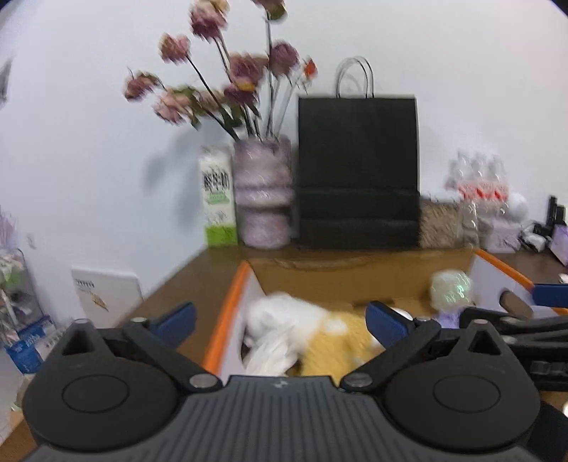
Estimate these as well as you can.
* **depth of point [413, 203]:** 50 centimetres
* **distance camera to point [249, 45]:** 56 centimetres
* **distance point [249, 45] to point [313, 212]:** 47 centimetres
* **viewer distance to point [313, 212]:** 55 centimetres
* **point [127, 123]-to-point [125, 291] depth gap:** 18 centimetres
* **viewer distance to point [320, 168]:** 53 centimetres
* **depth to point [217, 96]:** 51 centimetres
